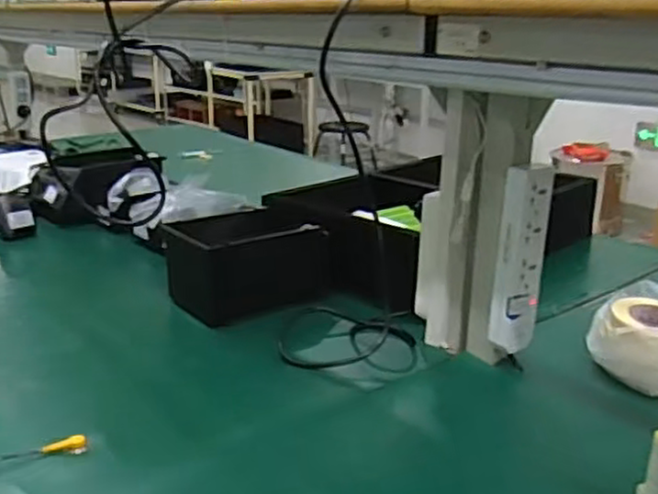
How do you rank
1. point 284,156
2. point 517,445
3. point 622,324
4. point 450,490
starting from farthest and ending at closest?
point 284,156 > point 622,324 > point 517,445 > point 450,490

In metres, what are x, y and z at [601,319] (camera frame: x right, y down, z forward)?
(0.344, 0.092, 0.917)

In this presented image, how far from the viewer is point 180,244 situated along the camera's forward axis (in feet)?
3.299

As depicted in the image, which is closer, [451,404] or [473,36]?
[473,36]

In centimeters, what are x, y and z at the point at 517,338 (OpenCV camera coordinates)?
(22.1, 10.7, 85.3)

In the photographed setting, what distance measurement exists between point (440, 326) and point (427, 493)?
0.301 m

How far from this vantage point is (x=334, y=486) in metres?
0.690

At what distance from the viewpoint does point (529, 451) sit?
2.435 ft

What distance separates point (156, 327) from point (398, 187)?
0.437m

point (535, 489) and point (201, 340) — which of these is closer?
point (535, 489)

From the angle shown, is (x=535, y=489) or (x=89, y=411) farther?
(x=89, y=411)

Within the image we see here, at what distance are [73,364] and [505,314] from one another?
0.515m

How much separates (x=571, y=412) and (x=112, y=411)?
0.501 metres

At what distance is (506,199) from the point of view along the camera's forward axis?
2.676 feet

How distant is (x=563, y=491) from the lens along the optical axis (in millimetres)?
688

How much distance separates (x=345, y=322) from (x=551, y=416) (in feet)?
1.010

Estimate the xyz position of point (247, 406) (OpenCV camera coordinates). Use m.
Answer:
(-0.092, 0.178, 0.805)

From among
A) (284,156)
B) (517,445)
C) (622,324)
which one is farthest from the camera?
(284,156)

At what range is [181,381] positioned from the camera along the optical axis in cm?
83.9

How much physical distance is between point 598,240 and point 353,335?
0.651 meters

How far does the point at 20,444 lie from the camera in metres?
0.698

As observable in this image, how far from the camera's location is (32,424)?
0.728 m

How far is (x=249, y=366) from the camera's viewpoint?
0.876 metres
